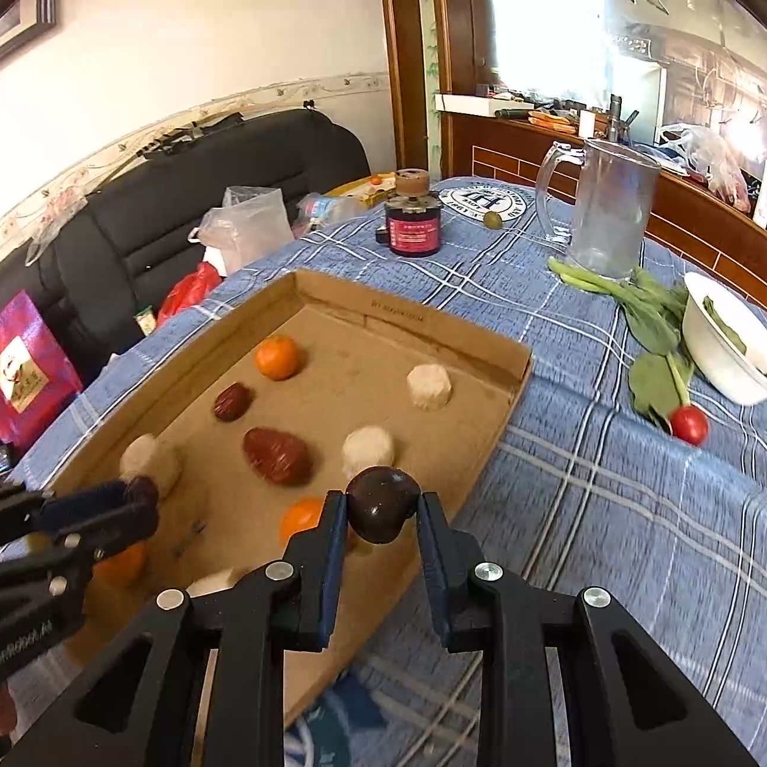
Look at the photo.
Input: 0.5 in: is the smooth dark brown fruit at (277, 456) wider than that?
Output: Yes
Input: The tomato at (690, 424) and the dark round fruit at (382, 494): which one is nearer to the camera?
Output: dark round fruit
